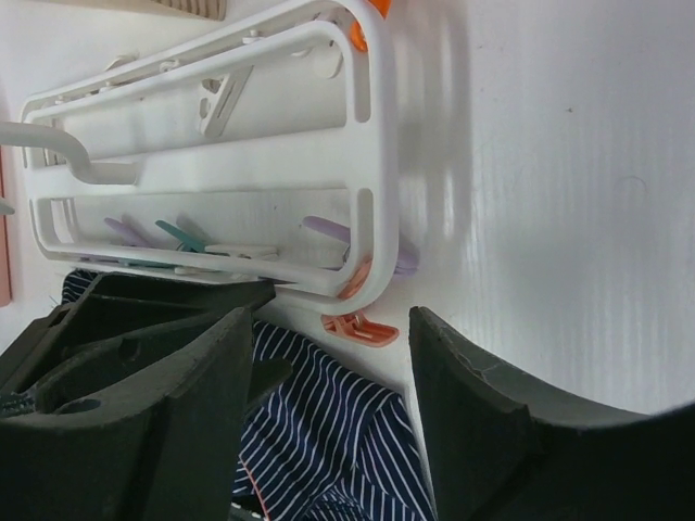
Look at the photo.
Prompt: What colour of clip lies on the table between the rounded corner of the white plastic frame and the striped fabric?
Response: an orange one

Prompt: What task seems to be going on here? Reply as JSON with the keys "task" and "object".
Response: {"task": "handling laundry with a gripper", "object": "dark striped cloth"}

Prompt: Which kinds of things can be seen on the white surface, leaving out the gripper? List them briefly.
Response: white plastic rack, coloured clips, striped cloth

Prompt: Moving forward 2 cm along where it's aimed, does the hand stay short of the point at pixel 332,434? Reply YES or NO.
Response: NO

